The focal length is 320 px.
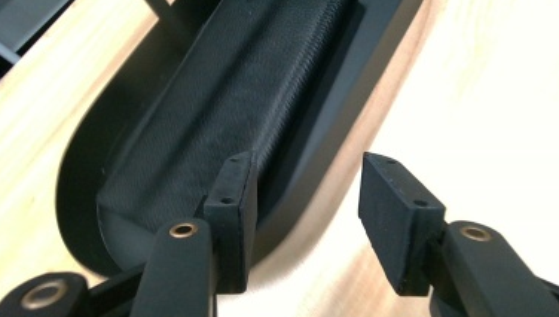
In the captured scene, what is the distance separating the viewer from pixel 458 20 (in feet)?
0.614

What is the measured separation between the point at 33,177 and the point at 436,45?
29.3cm

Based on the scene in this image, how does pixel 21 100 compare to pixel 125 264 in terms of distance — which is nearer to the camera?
pixel 125 264

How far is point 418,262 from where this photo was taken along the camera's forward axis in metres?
0.075

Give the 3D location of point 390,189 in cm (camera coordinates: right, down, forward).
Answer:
(2.8, 0.8, 8.2)

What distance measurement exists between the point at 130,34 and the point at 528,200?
31.3 centimetres

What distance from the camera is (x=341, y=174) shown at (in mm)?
166

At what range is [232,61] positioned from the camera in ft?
0.675

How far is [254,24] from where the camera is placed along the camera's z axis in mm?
216

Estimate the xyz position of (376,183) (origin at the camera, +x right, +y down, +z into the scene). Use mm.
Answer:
(27, 7, 91)

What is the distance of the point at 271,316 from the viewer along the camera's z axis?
0.475ft

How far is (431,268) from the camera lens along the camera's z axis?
0.072m

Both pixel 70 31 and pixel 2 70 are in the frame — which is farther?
pixel 2 70

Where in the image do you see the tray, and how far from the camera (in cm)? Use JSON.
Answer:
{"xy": [82, 167], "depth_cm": 19.7}

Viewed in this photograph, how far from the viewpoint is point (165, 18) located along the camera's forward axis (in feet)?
0.713

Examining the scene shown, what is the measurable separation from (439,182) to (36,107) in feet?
1.065

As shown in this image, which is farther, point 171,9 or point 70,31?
point 70,31

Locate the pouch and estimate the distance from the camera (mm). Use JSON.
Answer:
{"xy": [260, 78], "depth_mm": 191}

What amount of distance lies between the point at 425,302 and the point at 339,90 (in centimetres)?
11.7
